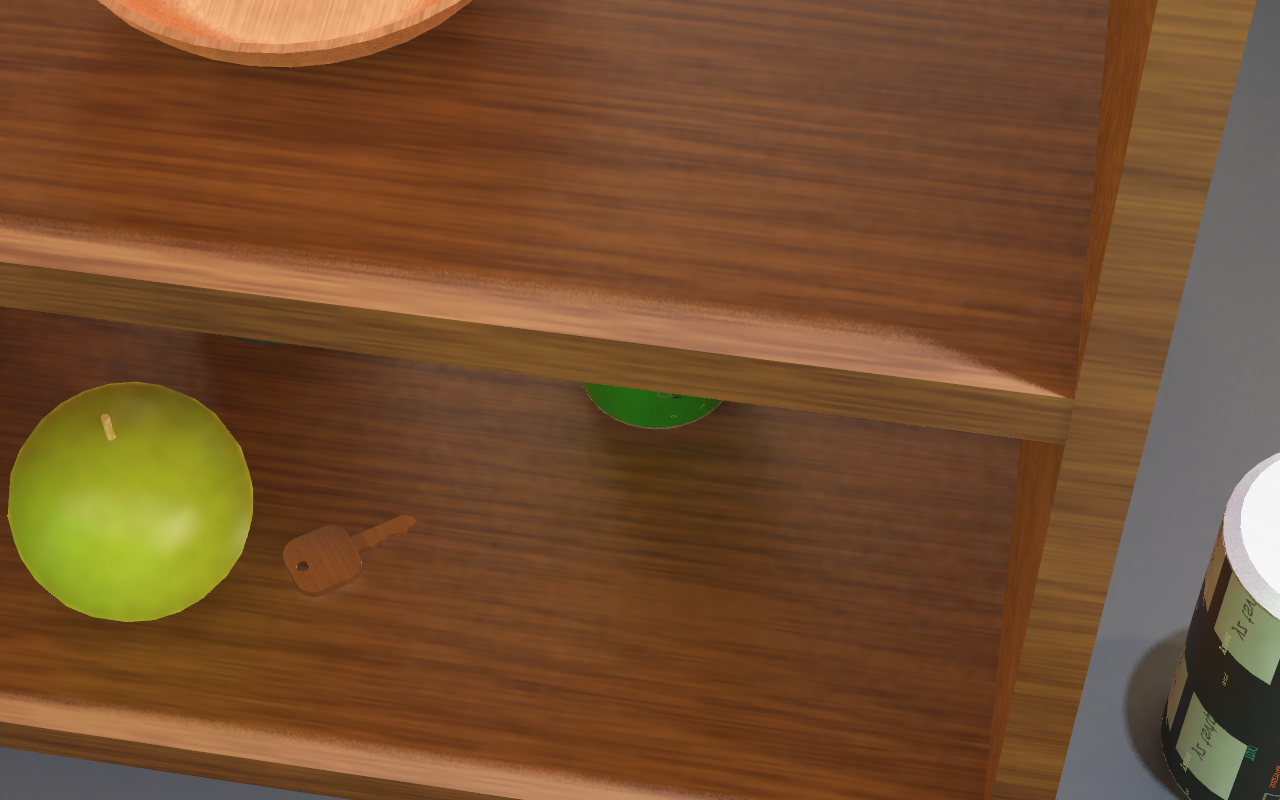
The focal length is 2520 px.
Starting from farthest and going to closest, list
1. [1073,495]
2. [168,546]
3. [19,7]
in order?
[168,546]
[19,7]
[1073,495]

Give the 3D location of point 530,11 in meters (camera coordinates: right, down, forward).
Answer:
(-0.028, -0.098, 0.634)

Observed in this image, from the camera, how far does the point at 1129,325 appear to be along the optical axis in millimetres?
535

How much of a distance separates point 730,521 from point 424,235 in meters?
0.256

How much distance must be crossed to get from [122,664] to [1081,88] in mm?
360

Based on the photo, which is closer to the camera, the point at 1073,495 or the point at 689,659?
the point at 1073,495

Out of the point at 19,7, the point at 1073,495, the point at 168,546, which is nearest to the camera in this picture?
the point at 1073,495

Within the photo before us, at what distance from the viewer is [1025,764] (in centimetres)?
69.2

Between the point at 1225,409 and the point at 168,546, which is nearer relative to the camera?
the point at 168,546

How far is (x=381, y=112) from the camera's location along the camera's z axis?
2.016 feet

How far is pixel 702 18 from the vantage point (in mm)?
632

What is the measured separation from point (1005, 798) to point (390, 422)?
0.835ft

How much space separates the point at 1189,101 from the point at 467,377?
0.415m

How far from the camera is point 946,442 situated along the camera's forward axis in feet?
2.751

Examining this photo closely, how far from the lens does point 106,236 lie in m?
0.592

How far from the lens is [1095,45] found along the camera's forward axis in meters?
0.625

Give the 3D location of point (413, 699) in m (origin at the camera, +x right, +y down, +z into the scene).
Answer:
(-0.070, 0.093, 0.783)

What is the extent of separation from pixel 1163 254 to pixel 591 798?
0.313m

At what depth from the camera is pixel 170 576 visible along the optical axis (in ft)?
2.498

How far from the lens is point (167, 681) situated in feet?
2.586

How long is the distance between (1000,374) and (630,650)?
25.7cm

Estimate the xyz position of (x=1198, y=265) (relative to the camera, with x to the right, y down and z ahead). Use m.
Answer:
(0.201, -0.048, 0.905)
